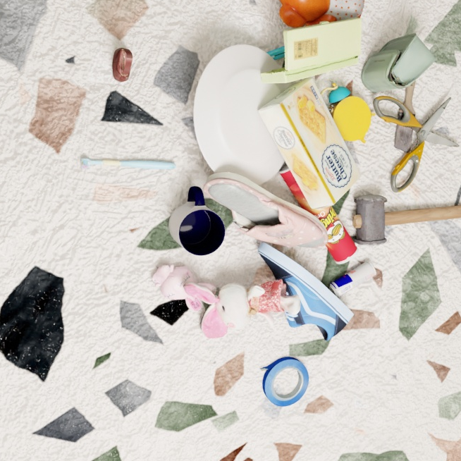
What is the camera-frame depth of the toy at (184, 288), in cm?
114.2
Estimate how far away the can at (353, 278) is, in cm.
127.5
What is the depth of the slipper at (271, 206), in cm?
113.1
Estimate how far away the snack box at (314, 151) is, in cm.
114.8
